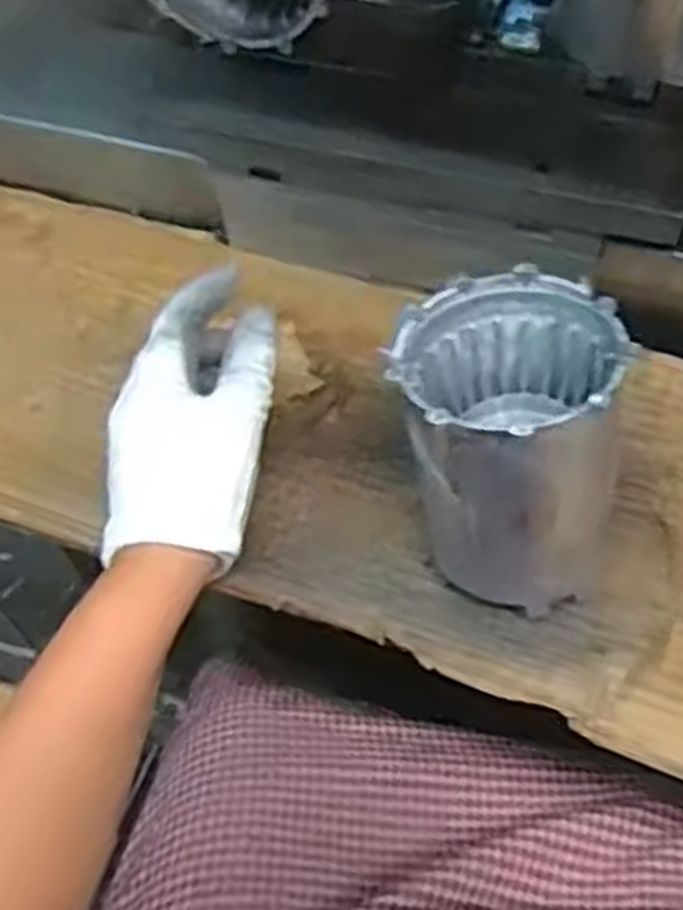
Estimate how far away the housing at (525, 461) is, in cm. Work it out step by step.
Edges: (527, 263), (527, 615)
Real span ~ 15.6 cm
Span in the image = 615 - 263 = 352 px
Focal length ~ 1060 px
Depth = focal length * real span / span in the image = 1060 * 15.6 / 352 = 47.0 cm
